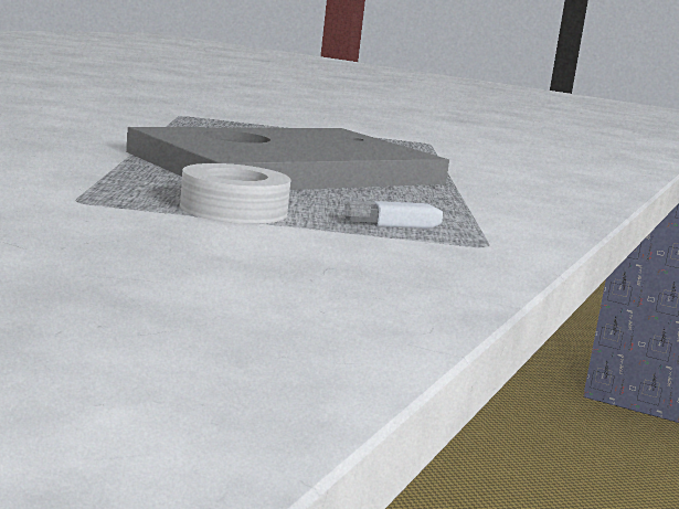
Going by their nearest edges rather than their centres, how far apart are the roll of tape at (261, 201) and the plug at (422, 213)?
~3 centimeters

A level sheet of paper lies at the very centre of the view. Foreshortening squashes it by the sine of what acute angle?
~15 degrees

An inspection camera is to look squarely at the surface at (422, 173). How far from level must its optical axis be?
~0 degrees

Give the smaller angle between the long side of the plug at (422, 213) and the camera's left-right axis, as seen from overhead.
~17 degrees

